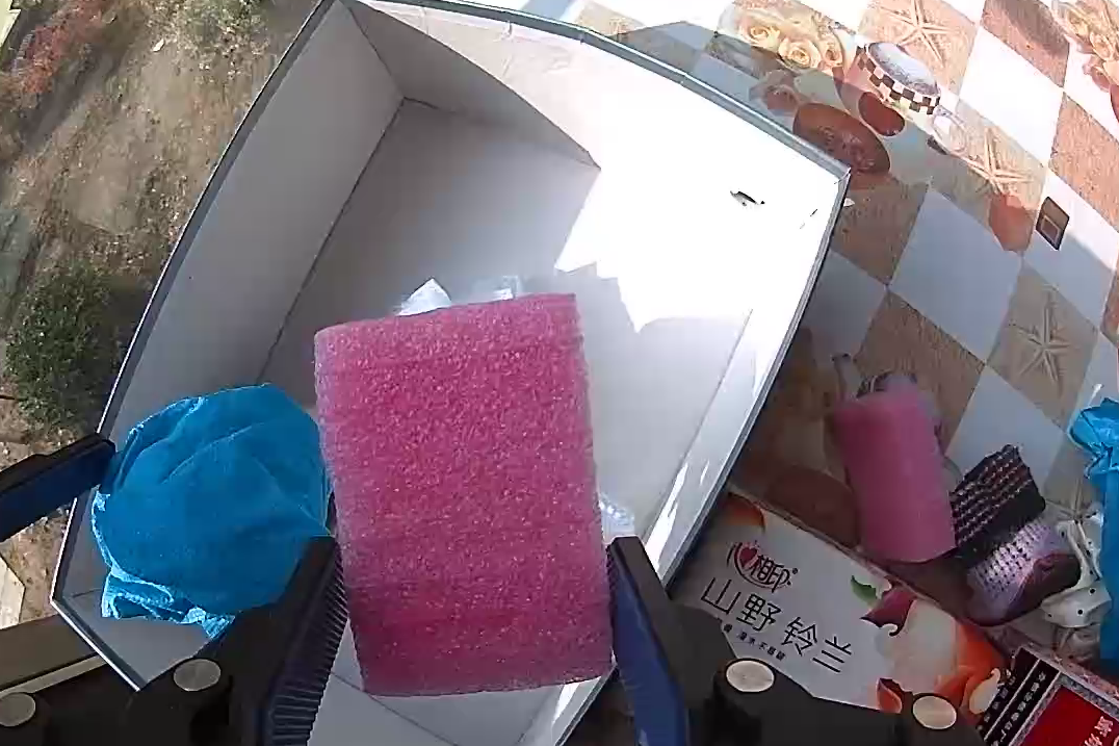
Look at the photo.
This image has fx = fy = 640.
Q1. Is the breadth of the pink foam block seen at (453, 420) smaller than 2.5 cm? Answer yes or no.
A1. No.

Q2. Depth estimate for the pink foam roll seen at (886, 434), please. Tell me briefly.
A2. Roughly 21.1 cm from the viewpoint.

